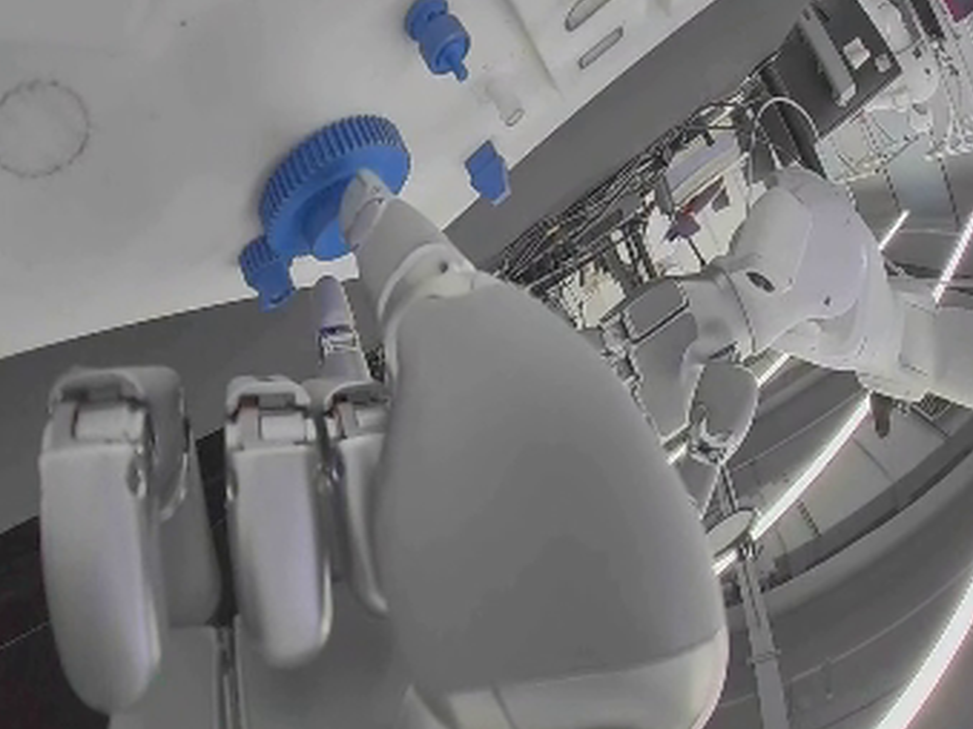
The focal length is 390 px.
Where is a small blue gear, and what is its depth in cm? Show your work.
Pixel: (302, 199)
Edges: (274, 254), (384, 121)
Apparent size = sqrt((384 - 274)^2 + (254 - 121)^2) = 173 px
Physical size ≈ 5.6 cm
Distance = focal length * physical size / apparent size = 390 * 5.6 / 173 = 12.6 cm
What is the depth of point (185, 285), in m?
0.138
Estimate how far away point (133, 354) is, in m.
0.155
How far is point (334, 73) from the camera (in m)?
0.099
